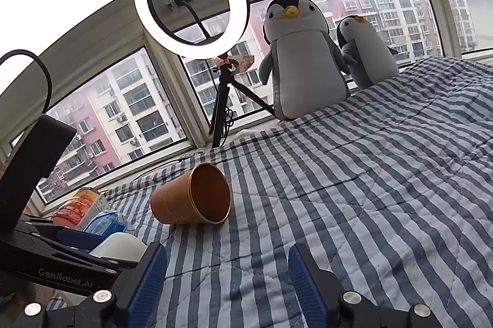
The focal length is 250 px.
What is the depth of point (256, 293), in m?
0.190
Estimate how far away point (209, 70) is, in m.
0.592
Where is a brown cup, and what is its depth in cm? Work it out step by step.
Pixel: (201, 196)
Edge pixels: (153, 193), (230, 193)
Apparent size = 230 − 153 = 77 px
True size ≈ 9.9 cm
Distance = focal length × true size ÷ apparent size = 250 × 9.9 ÷ 77 = 32.1 cm
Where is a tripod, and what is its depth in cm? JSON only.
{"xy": [217, 126], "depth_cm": 52.3}
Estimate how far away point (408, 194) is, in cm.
20.3
